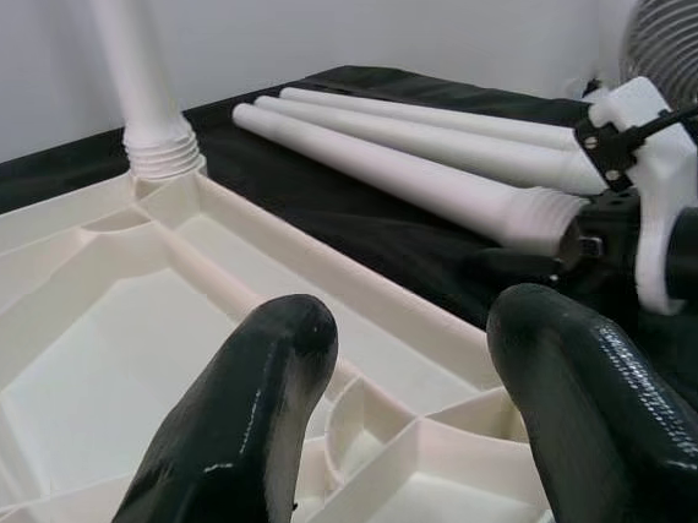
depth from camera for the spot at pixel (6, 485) 20.3 centimeters
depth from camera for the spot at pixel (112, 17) 33.6 centimeters
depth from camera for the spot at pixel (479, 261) 29.9 centimeters
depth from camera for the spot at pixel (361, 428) 20.9 centimeters
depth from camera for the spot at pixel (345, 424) 20.8 centimeters
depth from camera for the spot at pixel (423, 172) 37.2 centimeters
